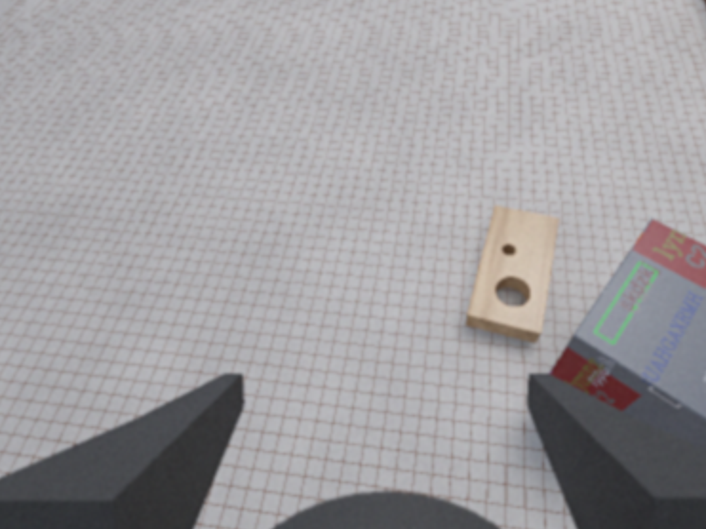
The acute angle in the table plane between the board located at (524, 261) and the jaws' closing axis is 72°.
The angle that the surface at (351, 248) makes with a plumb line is 90°.
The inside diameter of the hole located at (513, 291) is 2 centimetres.
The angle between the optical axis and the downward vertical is 33°.
